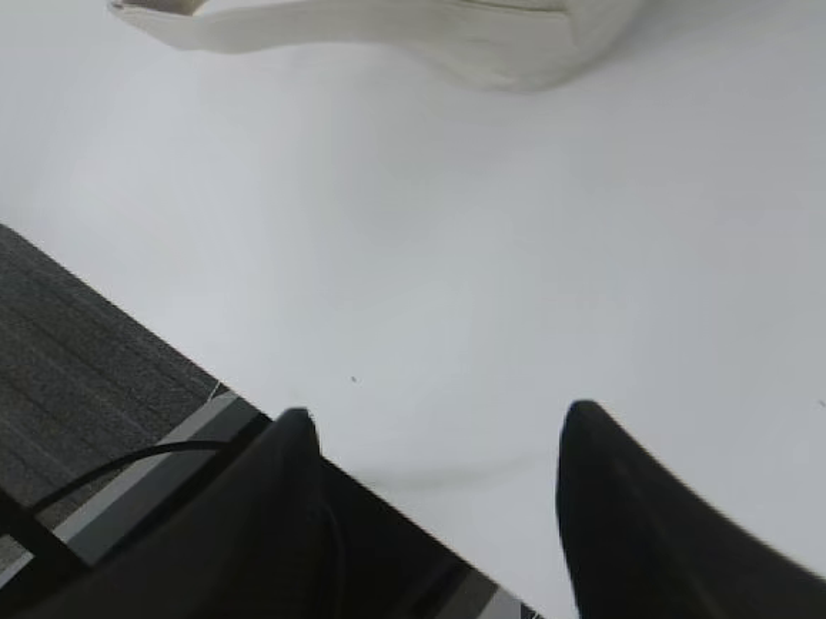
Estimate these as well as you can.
distance camera the bag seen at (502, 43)
[1] 11.9cm
[2] 24.7cm
[3] 51.6cm
[2] 24.7cm
Exercise: find the lateral displacement from the fingertips to the bag.
[1] left by 2.5cm
[2] right by 2.5cm
[2] right by 2.5cm
